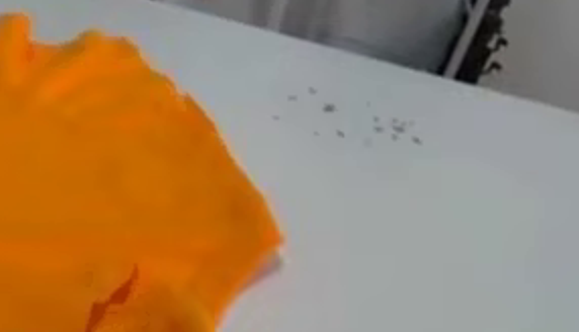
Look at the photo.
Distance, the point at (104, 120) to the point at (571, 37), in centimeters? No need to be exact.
183 centimeters.
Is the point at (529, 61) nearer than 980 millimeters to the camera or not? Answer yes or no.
No.
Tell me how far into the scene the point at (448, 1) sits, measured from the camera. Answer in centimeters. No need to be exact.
192 centimeters.
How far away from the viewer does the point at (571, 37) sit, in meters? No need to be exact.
2.00 meters.
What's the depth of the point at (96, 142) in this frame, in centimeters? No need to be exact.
38 centimeters.
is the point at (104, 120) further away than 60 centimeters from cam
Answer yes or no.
No.
